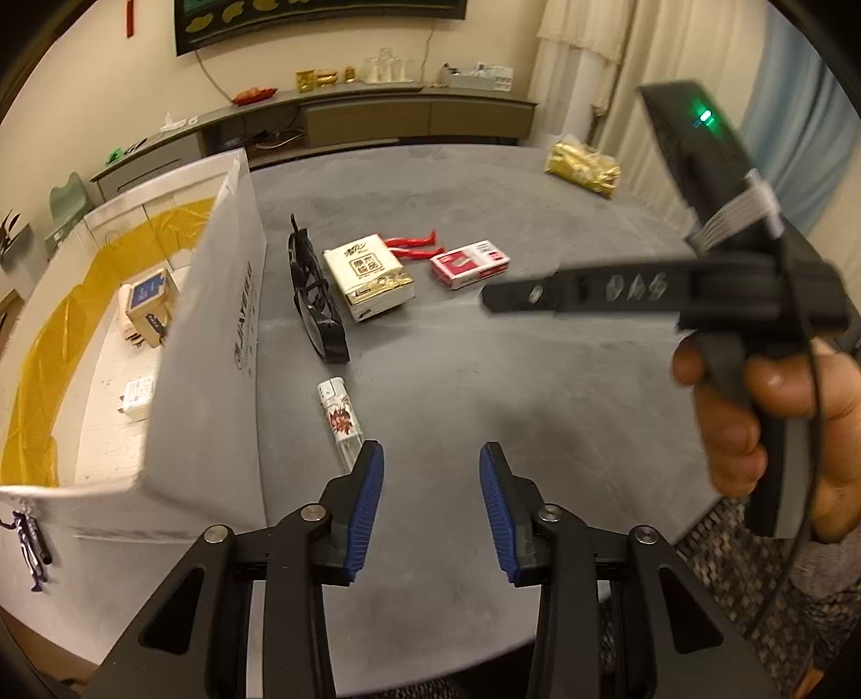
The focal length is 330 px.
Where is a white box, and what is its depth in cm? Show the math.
Pixel: (372, 280)
Endpoints: (339, 288), (398, 260)
Size in the image = sqrt((398 - 339)**2 + (288 - 260)**2) = 65 px
True size ~ 5.3 cm
Depth = focal length * true size / size in the image = 330 * 5.3 / 65 = 26.9 cm
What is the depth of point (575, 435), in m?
0.228
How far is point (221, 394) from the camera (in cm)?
15.5
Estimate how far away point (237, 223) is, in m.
0.206
